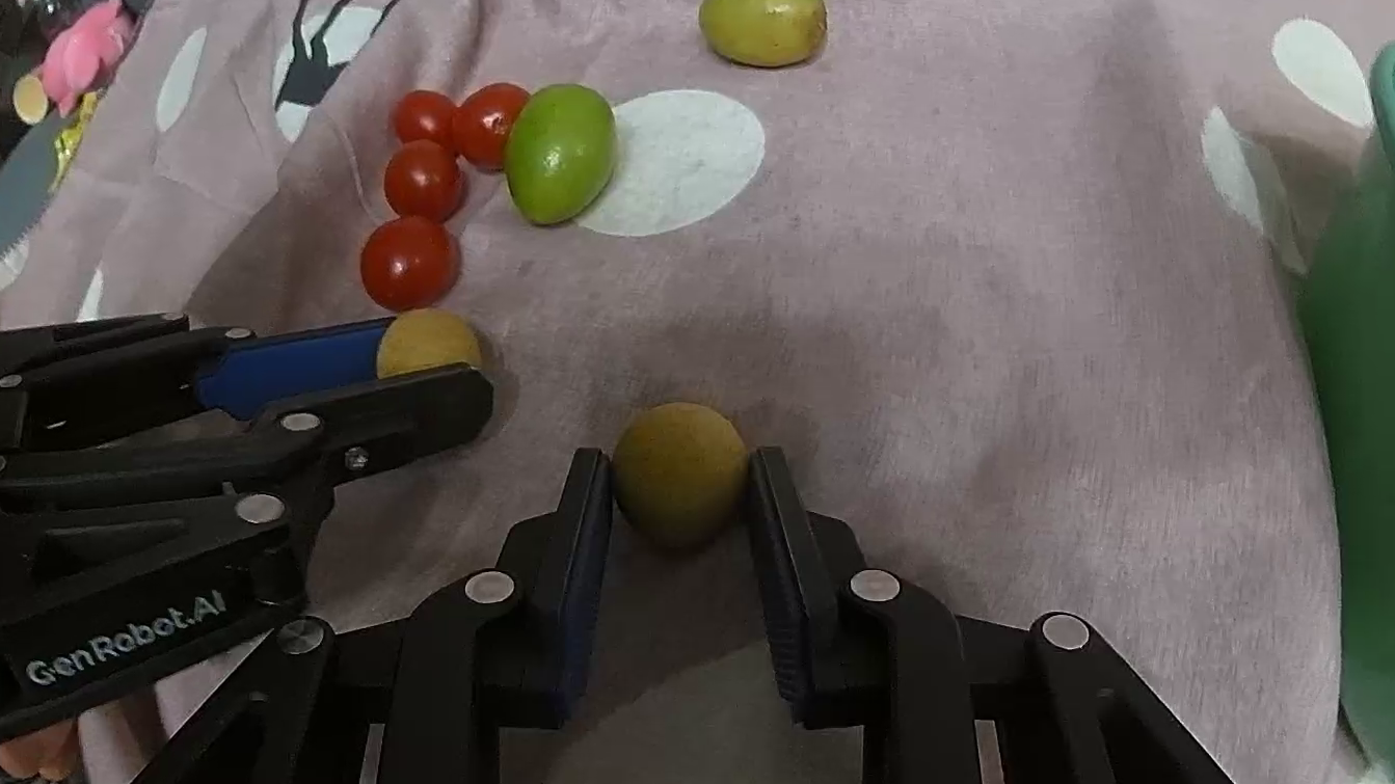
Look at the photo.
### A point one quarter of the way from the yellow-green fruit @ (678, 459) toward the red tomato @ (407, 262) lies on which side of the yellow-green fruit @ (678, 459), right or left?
left

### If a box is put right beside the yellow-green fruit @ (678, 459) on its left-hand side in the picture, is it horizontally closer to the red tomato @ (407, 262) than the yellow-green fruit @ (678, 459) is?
yes

